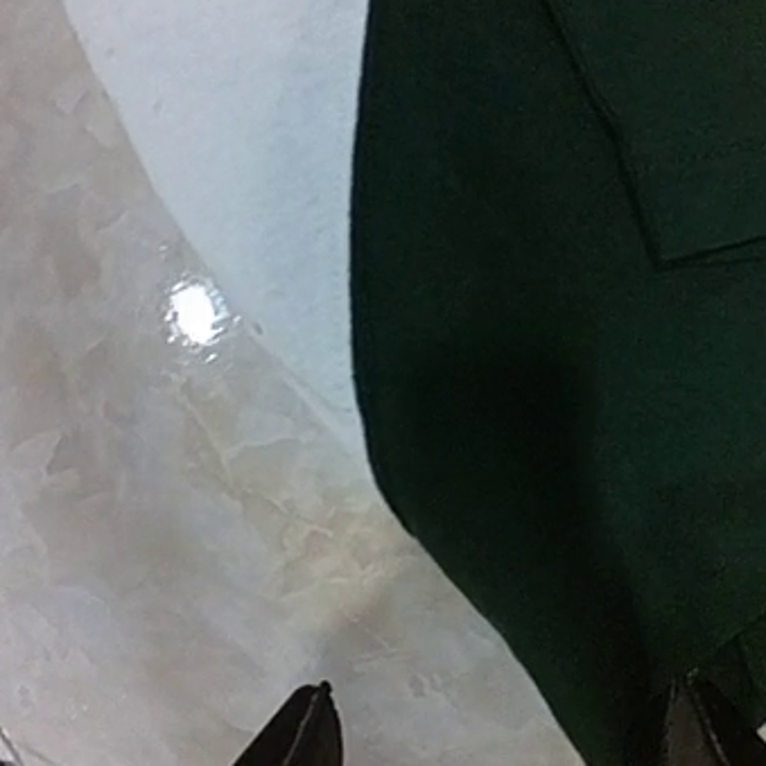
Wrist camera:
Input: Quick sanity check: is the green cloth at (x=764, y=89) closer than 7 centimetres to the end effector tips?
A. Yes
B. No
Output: B
